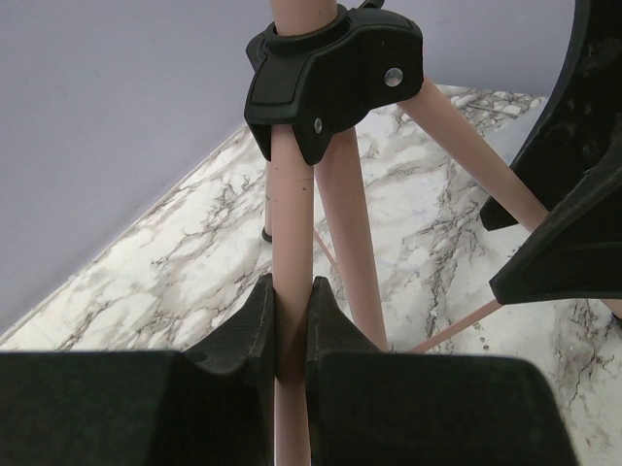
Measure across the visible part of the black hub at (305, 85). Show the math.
Real size: about 5.7 cm
Endpoints: (248, 125), (404, 17)
Size in the image = sqrt((404 - 248)^2 + (125 - 17)^2) = 190 px
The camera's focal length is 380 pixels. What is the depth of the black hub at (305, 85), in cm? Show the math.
Depth = focal length * real size / size in the image = 380 * 5.7 / 190 = 11.4 cm
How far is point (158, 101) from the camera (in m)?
0.508
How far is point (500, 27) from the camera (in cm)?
51.4
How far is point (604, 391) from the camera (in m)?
0.271
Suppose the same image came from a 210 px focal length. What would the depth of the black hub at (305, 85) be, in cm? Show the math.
Depth = focal length * real size / size in the image = 210 * 5.7 / 190 = 6.3 cm
